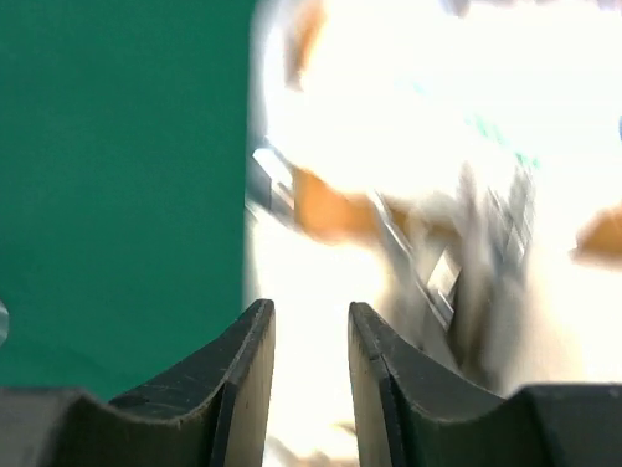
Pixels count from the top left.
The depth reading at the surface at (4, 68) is 26.2 centimetres.
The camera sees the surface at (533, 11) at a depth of 19.3 centimetres.
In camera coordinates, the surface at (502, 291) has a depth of 19.5 centimetres.
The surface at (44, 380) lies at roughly 25.6 centimetres from the camera.
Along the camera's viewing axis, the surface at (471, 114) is 19.5 centimetres out.
